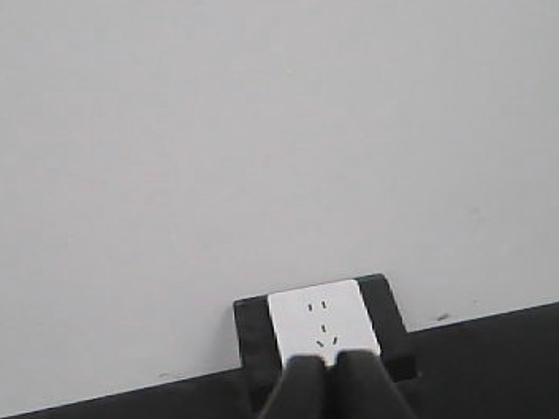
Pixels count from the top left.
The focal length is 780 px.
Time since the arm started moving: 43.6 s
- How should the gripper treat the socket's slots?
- Keep metal fingertips out of them
- How far back from the lens is the wall socket at (319,323)? Reply in plain English.
- I'd say 69.3 cm.
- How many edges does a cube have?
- Twelve
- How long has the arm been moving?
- The arm has been moving for 43.6 s.
- In the actual world, point (225,144) is how far from point (558,135)? Reply in plain English.
- They're about 32.0 cm apart.
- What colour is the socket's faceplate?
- White
- How far are point (357,193) and the wall socket at (319,323) from each other? Reply in plain English.
- Looks like 12.6 cm.
- I need the actual distance from point (423,195) to point (458,253), not the on-screen one. Reply in plain English.
- They're about 7.2 cm apart.
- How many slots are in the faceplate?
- Five
